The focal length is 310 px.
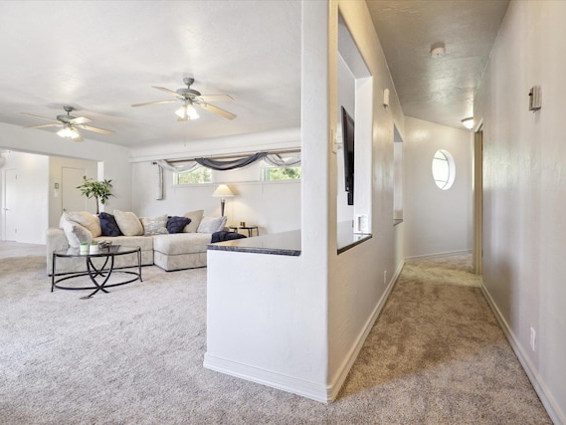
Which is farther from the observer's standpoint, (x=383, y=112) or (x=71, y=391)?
(x=383, y=112)

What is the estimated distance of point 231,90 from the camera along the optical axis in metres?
3.95

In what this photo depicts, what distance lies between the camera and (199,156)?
695cm

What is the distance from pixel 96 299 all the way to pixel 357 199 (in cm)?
281

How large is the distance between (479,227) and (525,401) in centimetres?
318

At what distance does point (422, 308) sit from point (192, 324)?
2.08 metres

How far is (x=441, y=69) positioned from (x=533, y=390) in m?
3.03

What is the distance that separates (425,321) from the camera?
2.54 m

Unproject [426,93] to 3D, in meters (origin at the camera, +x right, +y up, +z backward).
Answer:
(1.88, 1.56, -4.01)

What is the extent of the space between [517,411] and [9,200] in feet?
36.6

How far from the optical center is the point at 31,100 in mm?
4339

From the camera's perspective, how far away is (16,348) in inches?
83.7

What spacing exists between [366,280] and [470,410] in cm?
101

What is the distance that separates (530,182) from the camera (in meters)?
1.75

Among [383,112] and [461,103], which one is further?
[461,103]

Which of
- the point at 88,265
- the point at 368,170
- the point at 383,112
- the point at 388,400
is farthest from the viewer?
the point at 88,265

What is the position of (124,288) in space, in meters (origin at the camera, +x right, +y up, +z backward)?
(-1.83, -0.88, -3.66)

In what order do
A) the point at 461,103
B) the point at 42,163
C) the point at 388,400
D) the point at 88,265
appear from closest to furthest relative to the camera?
the point at 388,400
the point at 88,265
the point at 461,103
the point at 42,163

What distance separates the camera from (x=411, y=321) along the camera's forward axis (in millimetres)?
2558

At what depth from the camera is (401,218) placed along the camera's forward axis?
16.4 ft

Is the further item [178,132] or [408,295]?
[178,132]

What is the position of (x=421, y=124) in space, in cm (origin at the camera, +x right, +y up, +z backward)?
(243, 153, -537)

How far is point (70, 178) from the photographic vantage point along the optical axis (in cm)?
801
